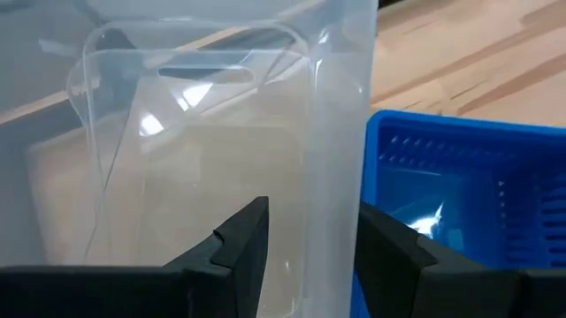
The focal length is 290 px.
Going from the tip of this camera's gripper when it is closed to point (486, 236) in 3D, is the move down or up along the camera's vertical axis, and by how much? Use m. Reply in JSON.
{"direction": "down", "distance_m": 0.033}

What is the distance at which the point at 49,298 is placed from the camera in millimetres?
34

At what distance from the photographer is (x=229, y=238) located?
71 millimetres

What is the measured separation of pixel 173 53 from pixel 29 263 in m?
0.225

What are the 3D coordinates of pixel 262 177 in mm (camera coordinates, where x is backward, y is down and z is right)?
(-240, 14, -19)

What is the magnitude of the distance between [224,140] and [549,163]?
0.224 metres

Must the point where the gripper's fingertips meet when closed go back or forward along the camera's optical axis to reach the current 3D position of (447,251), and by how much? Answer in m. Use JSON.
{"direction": "back", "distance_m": 0.044}

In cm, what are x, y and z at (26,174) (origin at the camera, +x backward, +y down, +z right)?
(-26.1, 1.2, -23.8)

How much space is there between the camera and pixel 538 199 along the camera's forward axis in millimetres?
168

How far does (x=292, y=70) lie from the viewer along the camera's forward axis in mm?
278

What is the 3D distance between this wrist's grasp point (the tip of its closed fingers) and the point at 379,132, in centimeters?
8.1

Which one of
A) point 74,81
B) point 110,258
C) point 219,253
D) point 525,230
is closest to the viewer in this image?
point 219,253

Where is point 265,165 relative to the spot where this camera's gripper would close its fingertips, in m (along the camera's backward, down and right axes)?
(-0.134, -0.016, -0.026)

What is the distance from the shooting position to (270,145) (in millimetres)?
250

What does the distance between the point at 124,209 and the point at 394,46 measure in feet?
0.981

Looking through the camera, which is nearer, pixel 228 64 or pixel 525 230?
pixel 525 230

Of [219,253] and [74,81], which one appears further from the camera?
[74,81]

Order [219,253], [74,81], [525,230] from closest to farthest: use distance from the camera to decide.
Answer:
1. [219,253]
2. [525,230]
3. [74,81]

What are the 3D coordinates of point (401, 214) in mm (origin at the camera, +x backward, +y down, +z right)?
(-205, 38, 84)

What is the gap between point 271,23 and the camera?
29.4cm

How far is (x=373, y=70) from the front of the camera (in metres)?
0.284

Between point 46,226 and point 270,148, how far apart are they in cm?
21.0

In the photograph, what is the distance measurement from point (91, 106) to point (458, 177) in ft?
1.069

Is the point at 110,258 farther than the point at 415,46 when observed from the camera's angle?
No

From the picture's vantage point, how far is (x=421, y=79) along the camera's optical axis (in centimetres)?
28.1

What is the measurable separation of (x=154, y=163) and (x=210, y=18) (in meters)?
0.164

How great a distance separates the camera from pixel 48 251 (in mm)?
246
